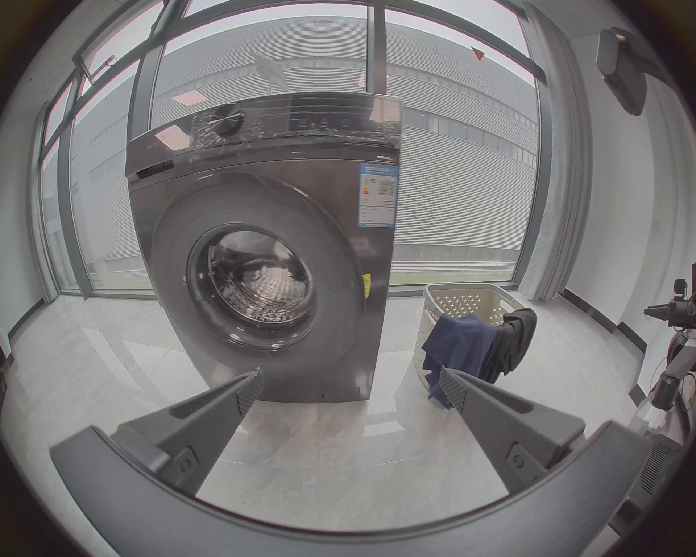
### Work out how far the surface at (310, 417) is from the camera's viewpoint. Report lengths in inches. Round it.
21 in from the camera.

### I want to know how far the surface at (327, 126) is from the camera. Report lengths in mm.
Around 245 mm.

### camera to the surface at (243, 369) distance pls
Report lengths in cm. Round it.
Approximately 48 cm.

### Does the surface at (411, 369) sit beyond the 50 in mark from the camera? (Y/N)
N

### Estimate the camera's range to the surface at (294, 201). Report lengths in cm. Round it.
Around 30 cm.

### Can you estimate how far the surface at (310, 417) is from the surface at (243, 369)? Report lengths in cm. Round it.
Roughly 28 cm.

